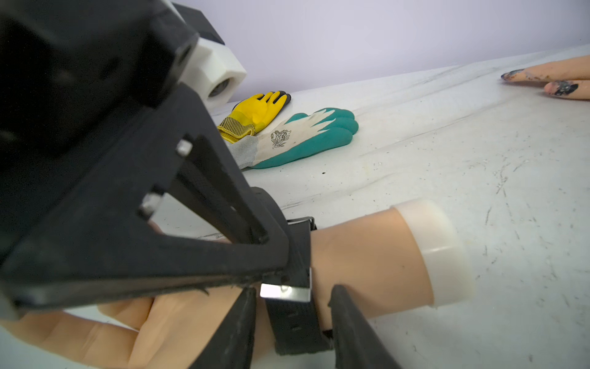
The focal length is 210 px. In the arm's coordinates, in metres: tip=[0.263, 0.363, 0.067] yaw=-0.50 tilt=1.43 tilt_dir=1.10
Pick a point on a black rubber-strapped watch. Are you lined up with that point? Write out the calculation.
Black rubber-strapped watch: at (300, 337)
Spot straight below the gripper: (292, 298)
Error right in the picture ≈ 0.000 m
Error up in the picture ≈ -0.011 m
Picture right, in the arm's axes = (cos(yaw), sin(yaw)) = (cos(-0.50), sin(-0.50)) = (0.878, -0.479)
Picture up, in the arm's axes = (-sin(yaw), cos(yaw)) = (0.479, 0.878)
Move = error right × picture right + error up × picture up = 0.000 × (0.878, -0.479) + (-0.011) × (0.479, 0.878) = (-0.005, -0.010) m
Goal = tip + move = (0.263, 0.363) + (-0.005, -0.010) = (0.258, 0.353) m
Distance to move = √((-0.005)² + (-0.010)²) = 0.011 m
Lined up (within 0.02 m)? 0.011 < 0.02, so yes
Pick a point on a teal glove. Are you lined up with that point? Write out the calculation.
Teal glove: at (306, 135)
Spot straight below the gripper: (292, 298)
Error right in the picture ≈ 0.014 m
Error up in the picture ≈ 0.230 m
Picture right, in the arm's axes = (cos(yaw), sin(yaw)) = (cos(-0.50), sin(-0.50)) = (0.878, -0.479)
Picture up, in the arm's axes = (-sin(yaw), cos(yaw)) = (0.479, 0.878)
Move = error right × picture right + error up × picture up = 0.014 × (0.878, -0.479) + 0.230 × (0.479, 0.878) = (0.122, 0.195) m
Goal = tip + move = (0.263, 0.363) + (0.122, 0.195) = (0.385, 0.558) m
Distance to move = √(0.122² + 0.195²) = 0.230 m
Lined up (within 0.02 m)? 0.230 ≥ 0.02, so no
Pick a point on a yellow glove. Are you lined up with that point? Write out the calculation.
Yellow glove: at (253, 114)
Spot straight below the gripper: (292, 298)
Error right in the picture ≈ -0.092 m
Error up in the picture ≈ 0.386 m
Picture right, in the arm's axes = (cos(yaw), sin(yaw)) = (cos(-0.50), sin(-0.50)) = (0.878, -0.479)
Picture up, in the arm's axes = (-sin(yaw), cos(yaw)) = (0.479, 0.878)
Move = error right × picture right + error up × picture up = -0.092 × (0.878, -0.479) + 0.386 × (0.479, 0.878) = (0.104, 0.383) m
Goal = tip + move = (0.263, 0.363) + (0.104, 0.383) = (0.367, 0.746) m
Distance to move = √(0.104² + 0.383²) = 0.397 m
Lined up (within 0.02 m)? 0.397 ≥ 0.02, so no
